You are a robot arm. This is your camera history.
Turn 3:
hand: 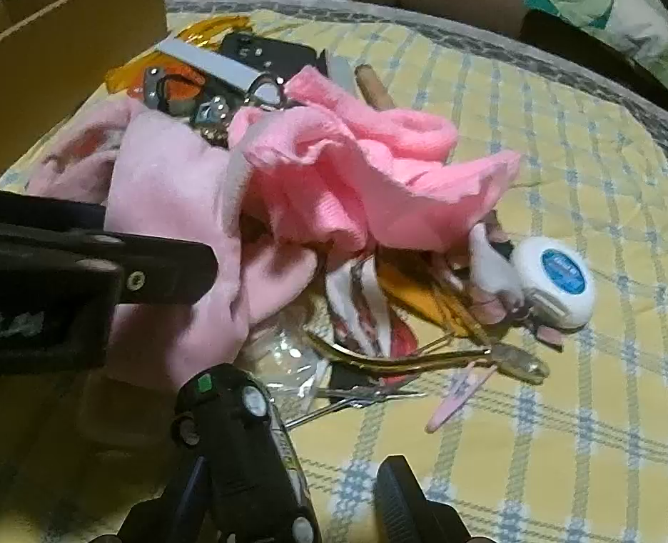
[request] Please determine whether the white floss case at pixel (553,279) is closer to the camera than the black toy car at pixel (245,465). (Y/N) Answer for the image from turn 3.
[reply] N
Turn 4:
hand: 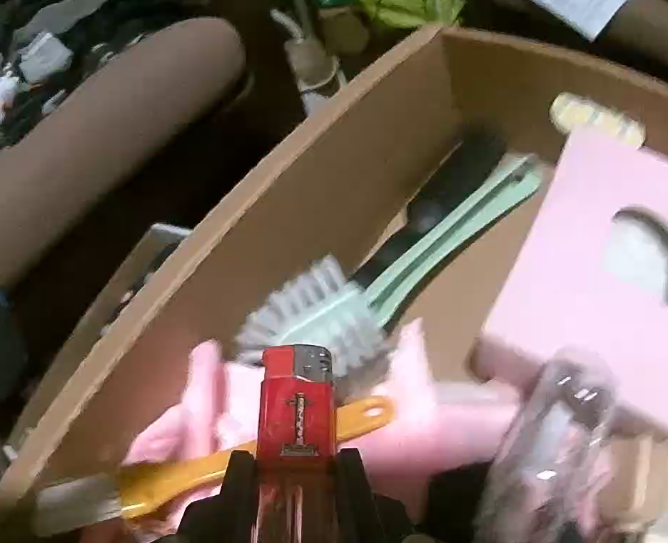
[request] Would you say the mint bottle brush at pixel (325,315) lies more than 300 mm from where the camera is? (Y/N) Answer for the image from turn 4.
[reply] N
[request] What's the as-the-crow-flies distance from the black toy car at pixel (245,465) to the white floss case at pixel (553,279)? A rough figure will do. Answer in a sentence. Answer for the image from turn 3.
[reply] From the black toy car at pixel (245,465) to the white floss case at pixel (553,279) it is 150 mm.
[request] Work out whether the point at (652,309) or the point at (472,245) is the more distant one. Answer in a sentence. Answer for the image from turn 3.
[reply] Checking the point at (652,309) against the point at (472,245), the farther from the camera turns out to be the point at (652,309).
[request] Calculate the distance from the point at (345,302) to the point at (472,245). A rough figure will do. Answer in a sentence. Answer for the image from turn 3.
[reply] A straight line from the point at (345,302) to the point at (472,245) would be 57 mm long.
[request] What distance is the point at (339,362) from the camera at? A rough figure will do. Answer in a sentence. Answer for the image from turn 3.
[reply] The estimated depth of the point at (339,362) from the camera is 162 mm.
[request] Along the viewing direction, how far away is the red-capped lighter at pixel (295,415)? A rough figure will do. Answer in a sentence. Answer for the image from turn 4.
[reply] The camera's distance to the red-capped lighter at pixel (295,415) comes out to 123 mm.
